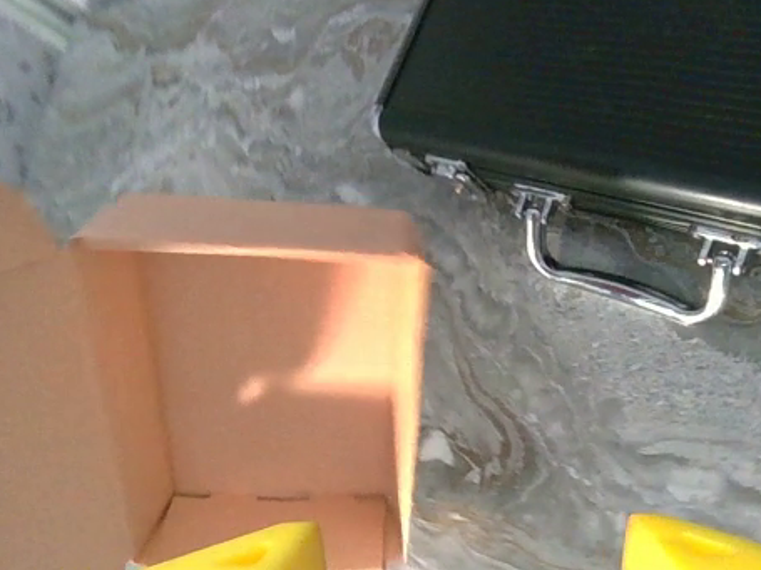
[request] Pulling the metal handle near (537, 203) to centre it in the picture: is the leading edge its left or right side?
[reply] left
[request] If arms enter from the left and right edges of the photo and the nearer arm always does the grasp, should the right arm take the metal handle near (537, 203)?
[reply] yes
